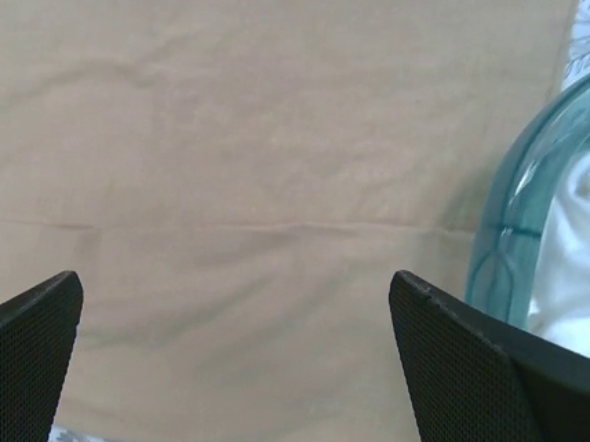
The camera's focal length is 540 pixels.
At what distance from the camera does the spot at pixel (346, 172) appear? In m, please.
Its depth is about 0.289 m.
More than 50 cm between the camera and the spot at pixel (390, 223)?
no
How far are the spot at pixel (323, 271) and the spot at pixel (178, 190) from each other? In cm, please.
Approximately 8.9 cm.
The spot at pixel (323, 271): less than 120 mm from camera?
no
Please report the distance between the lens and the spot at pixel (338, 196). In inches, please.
It's 11.4 in away.
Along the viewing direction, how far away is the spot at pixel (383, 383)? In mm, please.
It's about 294 mm away.
